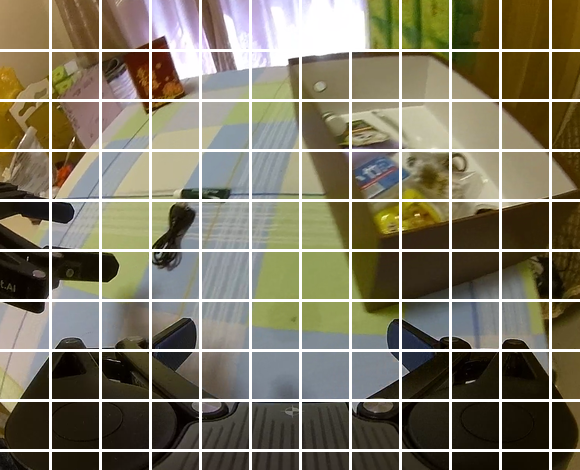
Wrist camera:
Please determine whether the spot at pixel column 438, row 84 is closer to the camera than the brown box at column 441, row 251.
no
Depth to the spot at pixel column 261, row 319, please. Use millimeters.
That's 269 millimetres.
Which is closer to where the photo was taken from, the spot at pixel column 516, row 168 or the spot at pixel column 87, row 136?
The spot at pixel column 516, row 168 is closer to the camera.
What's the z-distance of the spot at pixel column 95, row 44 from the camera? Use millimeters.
The depth is 1268 millimetres.
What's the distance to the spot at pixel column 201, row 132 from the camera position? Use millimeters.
Roughly 493 millimetres from the viewpoint.
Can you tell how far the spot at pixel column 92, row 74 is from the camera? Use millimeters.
Close to 1010 millimetres.
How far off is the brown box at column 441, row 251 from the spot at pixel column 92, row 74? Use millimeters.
Straight line: 1561 millimetres.
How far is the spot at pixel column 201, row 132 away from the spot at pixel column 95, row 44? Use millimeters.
Somewhere around 1720 millimetres.
